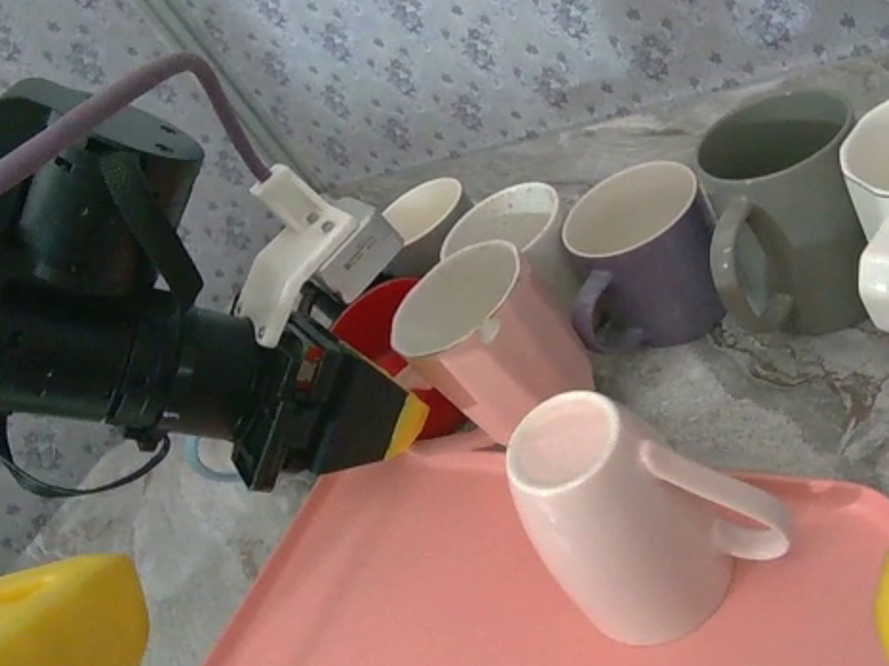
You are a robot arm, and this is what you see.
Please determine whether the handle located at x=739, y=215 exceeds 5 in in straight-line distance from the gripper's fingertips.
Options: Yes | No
Yes
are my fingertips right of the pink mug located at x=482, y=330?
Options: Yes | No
Yes
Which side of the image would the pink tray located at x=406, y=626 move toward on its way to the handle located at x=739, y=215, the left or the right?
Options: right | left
right
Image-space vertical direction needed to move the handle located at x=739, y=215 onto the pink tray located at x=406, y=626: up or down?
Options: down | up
down
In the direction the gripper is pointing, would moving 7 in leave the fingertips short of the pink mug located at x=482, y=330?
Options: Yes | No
Yes
